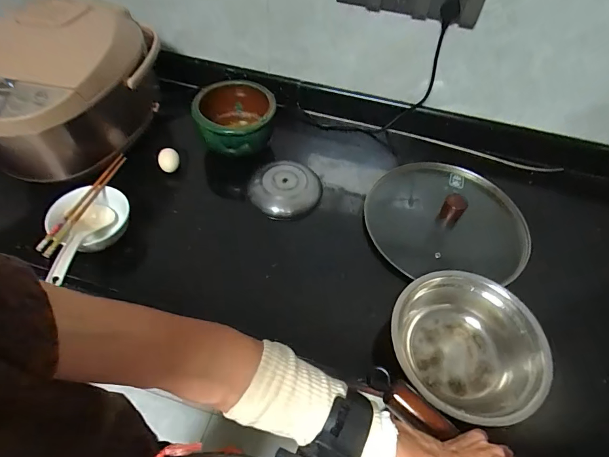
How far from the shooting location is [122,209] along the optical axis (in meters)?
0.664

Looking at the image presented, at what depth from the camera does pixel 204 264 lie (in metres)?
0.671

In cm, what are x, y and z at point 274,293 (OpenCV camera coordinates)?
(-5.3, 11.5, 66.2)

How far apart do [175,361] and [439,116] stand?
76.1cm

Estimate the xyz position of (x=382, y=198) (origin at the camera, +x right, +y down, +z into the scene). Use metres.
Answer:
(0.174, -0.066, 0.837)

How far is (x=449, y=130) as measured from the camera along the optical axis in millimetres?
850

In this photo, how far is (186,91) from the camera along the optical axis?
3.090 ft

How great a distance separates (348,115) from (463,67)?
0.844 ft

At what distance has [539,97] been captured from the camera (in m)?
0.760

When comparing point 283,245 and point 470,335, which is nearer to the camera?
point 470,335

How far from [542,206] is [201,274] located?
0.789 meters

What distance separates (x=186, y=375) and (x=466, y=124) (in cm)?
78.1

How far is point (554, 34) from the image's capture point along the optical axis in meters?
0.672

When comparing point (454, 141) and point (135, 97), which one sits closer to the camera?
point (135, 97)

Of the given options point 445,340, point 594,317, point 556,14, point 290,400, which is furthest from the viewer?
point 594,317

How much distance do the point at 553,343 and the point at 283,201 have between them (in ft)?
2.419

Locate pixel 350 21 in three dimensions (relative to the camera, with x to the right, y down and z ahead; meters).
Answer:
(0.087, -0.397, 0.722)

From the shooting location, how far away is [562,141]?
0.803 metres

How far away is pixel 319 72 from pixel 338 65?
0.044 metres

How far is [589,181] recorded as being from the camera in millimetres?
831

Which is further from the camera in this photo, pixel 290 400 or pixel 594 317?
pixel 594 317

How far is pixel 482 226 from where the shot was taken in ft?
2.674

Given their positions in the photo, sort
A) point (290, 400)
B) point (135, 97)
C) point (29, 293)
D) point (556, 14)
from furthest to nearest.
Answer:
point (135, 97)
point (556, 14)
point (290, 400)
point (29, 293)
